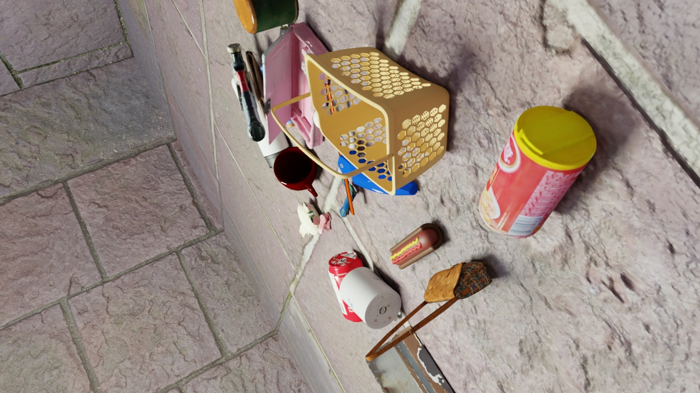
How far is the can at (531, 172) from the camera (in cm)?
46.1
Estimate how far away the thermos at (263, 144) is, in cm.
116.3
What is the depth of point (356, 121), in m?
0.550
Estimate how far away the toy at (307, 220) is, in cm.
118.6
